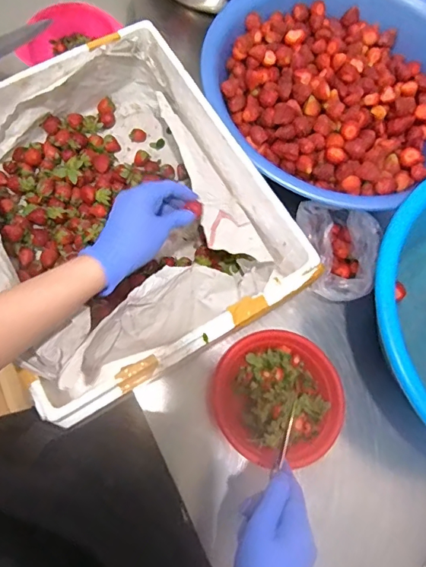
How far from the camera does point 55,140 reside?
0.630 metres

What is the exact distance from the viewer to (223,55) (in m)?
0.657

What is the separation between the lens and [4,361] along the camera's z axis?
409 mm

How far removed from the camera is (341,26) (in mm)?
706

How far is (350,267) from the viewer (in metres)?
0.654

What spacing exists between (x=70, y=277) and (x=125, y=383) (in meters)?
0.134

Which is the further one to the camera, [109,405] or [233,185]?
[233,185]

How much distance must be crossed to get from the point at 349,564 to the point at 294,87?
0.617 m

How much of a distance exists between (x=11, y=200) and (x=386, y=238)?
49.7 centimetres

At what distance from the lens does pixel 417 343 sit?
673 mm

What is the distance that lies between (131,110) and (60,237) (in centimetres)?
24.1

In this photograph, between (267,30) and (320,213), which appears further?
(267,30)

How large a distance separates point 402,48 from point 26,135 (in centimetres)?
59.9

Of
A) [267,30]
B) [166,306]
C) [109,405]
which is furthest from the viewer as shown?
[267,30]

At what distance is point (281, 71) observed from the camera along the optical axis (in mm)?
661

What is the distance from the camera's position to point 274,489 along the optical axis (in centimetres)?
43.5

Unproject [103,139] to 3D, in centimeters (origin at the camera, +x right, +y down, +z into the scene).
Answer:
(-16.4, -21.7, 65.9)

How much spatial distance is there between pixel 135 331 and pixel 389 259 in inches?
12.10

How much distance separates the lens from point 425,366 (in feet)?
2.164

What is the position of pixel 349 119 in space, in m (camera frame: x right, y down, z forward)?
(0.186, -0.224, 0.617)

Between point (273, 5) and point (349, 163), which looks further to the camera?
point (273, 5)

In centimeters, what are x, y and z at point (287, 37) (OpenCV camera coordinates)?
(11.2, -37.0, 66.3)

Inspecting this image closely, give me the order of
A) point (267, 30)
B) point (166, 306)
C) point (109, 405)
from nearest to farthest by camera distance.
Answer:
point (109, 405)
point (166, 306)
point (267, 30)
